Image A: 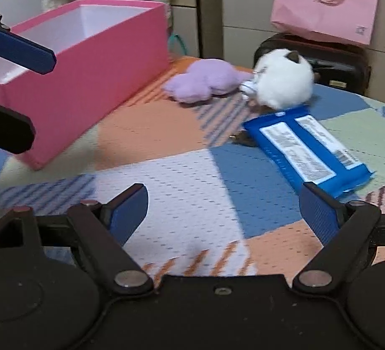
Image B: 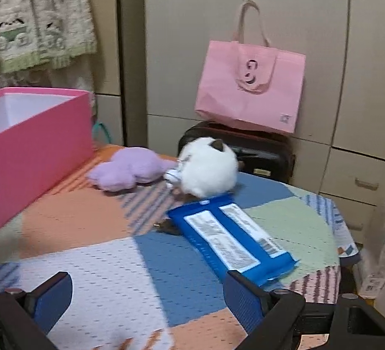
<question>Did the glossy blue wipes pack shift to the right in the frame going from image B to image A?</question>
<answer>Yes.</answer>
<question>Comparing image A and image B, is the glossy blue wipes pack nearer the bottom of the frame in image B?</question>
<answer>Yes.</answer>
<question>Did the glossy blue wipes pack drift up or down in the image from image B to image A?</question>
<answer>Up.</answer>
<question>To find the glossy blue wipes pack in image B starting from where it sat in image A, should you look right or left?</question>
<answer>Left.</answer>
